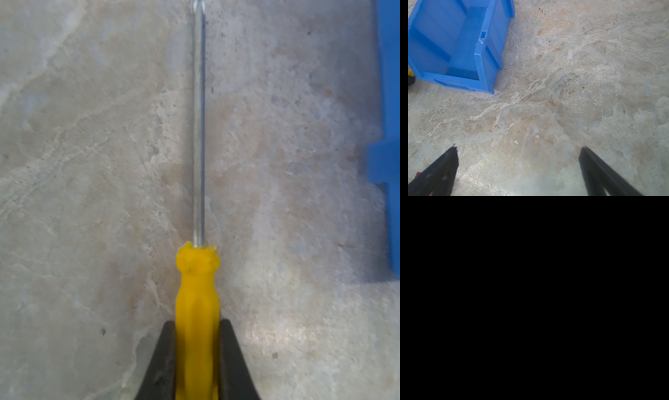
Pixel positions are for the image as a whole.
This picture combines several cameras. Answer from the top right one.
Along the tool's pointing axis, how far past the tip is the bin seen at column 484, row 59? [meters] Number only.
0.134
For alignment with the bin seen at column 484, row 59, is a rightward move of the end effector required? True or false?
false
